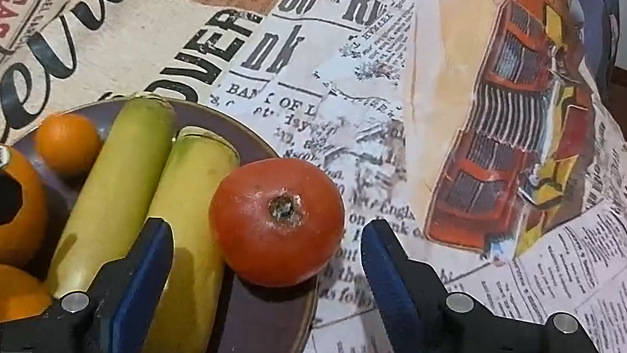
Suppose wrapping paper unrolled sideways across the frame reached the small orange at (67, 139) first and the shiny red tomato at (277, 214) second. Which edge, right or left, did it start at?
Left.
Putting the small orange at (67, 139) and the shiny red tomato at (277, 214) in a lunchbox without changing their sideways order in the image, on which side does the small orange at (67, 139) end up: left or right?
Left.
